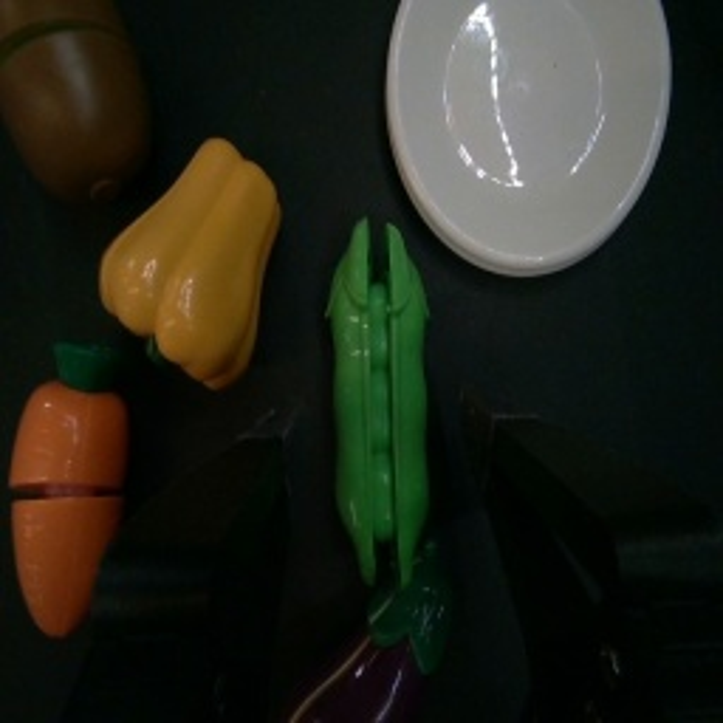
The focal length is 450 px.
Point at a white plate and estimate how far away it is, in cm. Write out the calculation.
Location: (538, 128)
Opposite edges: (391, 138), (662, 138)
Apparent size = 662 - 391 = 271 px
True size: about 10.6 cm
Depth = focal length * true size / apparent size = 450 * 10.6 / 271 = 17.6 cm
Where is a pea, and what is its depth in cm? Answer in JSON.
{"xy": [377, 410], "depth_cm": 15.6}
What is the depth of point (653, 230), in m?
0.180
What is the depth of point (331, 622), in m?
0.177
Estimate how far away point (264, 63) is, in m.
0.190
